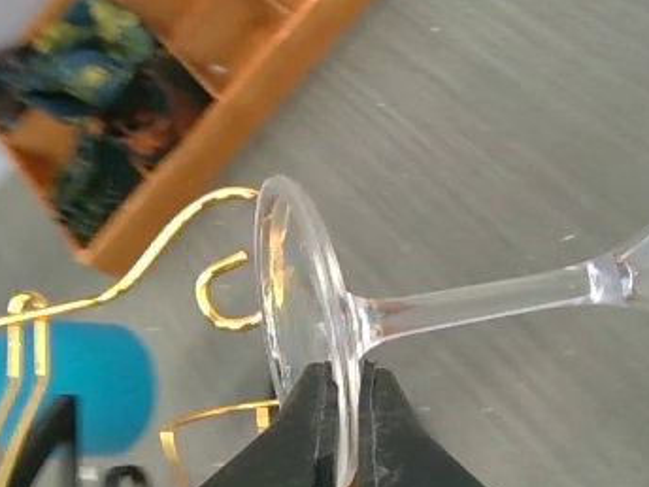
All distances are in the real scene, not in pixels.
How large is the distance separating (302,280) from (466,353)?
345mm

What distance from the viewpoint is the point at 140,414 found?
442mm

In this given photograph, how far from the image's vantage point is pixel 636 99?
0.488 meters

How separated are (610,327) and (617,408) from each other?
0.165 ft

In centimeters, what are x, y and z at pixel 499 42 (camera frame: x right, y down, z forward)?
(12.9, -14.7, 54.9)

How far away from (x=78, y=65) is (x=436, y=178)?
0.317 meters

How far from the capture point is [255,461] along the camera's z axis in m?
0.093

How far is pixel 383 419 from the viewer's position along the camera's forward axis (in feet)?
0.357

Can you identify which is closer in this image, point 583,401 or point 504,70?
point 583,401

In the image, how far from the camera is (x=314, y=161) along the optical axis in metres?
0.592

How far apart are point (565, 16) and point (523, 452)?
30.7 centimetres

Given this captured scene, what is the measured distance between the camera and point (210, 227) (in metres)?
0.620

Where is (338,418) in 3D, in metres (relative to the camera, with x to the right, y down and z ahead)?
(0.002, 0.026, 0.110)

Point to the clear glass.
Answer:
[521, 295]

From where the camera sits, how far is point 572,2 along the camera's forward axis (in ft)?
1.747

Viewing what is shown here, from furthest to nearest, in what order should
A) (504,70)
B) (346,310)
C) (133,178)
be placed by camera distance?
(133,178) > (504,70) > (346,310)

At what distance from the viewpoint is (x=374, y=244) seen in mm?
544

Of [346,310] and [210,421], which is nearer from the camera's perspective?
[346,310]
